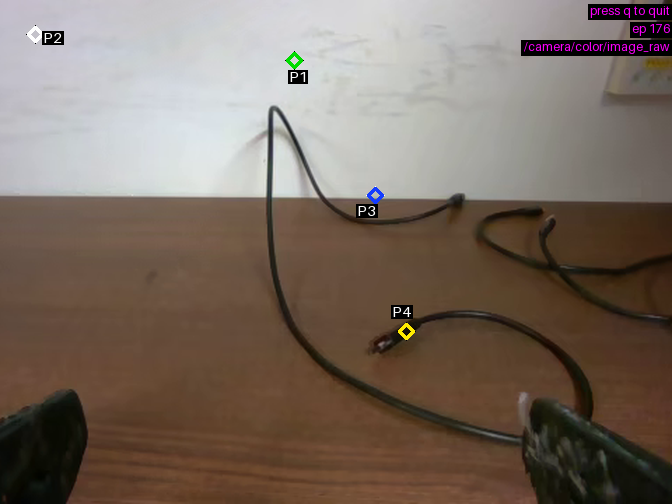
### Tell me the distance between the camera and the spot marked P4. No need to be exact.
Approx. 15 inches

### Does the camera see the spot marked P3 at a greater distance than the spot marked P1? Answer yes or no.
Yes

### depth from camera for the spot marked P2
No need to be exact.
Approx. 21 inches

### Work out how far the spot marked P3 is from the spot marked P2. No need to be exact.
Approx. 18 inches

